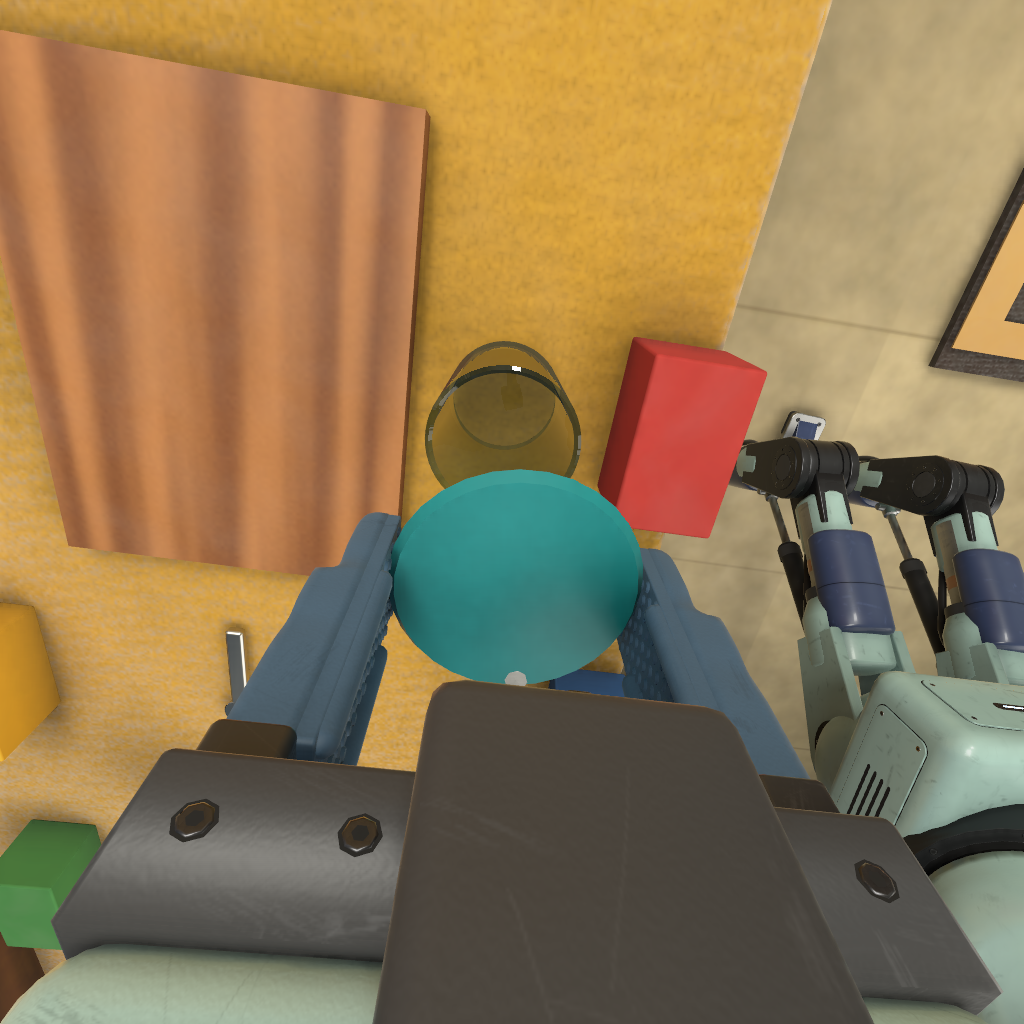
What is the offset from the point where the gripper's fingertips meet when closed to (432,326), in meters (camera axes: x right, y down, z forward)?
(-0.048, -0.129, 0.170)

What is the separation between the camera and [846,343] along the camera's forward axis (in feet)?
3.45

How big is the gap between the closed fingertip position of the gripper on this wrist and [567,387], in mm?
213

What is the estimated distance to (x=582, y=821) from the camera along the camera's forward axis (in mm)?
43

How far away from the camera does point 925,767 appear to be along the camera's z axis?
0.40 m

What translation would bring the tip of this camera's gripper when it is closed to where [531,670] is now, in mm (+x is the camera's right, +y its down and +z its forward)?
(5, 26, -7)

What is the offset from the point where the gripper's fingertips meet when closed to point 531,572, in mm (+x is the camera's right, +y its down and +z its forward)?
(5, -3, -23)

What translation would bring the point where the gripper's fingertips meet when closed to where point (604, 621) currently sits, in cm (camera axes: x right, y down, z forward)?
(2.4, 1.1, -1.4)

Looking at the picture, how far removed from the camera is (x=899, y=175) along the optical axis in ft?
3.05

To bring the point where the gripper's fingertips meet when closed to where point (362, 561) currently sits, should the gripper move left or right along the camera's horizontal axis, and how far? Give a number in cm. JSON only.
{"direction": "left", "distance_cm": 3.4}

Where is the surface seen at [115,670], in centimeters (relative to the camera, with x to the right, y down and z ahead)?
(-32.2, 12.9, 44.4)

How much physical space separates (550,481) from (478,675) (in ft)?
0.20

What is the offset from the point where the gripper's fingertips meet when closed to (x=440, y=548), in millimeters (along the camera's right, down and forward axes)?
(-17, -9, -26)

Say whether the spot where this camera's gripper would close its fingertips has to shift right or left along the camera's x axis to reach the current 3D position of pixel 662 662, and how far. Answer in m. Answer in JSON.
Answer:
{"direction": "right", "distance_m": 0.031}

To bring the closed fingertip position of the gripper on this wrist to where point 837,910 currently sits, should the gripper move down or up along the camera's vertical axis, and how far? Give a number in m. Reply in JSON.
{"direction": "down", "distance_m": 0.027}

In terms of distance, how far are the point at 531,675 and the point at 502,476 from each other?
6.0 cm

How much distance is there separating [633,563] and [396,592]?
0.196 ft

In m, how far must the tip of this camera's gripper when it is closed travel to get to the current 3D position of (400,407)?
0.20

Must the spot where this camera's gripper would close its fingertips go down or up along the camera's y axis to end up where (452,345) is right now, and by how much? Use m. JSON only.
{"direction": "up", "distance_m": 0.119}

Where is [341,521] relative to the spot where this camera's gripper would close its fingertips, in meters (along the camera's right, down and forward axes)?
(-0.114, -0.011, 0.207)
